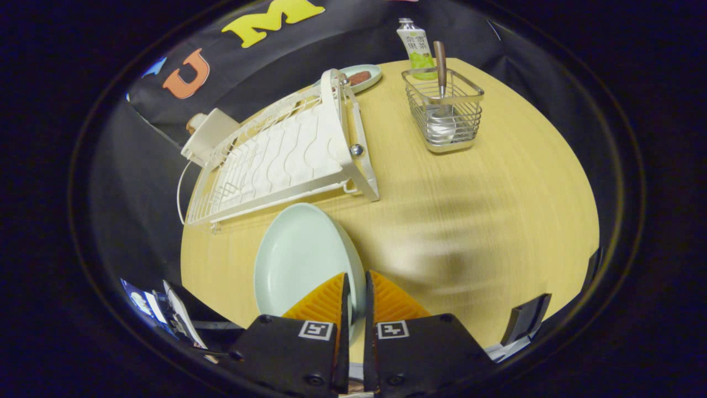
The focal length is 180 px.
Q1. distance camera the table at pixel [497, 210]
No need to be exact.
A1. 16 cm

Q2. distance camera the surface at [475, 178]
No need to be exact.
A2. 19 cm

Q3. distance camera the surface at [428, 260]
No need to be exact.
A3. 17 cm

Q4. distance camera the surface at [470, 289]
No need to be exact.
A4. 14 cm

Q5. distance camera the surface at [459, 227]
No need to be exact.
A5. 17 cm

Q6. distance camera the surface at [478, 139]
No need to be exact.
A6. 21 cm

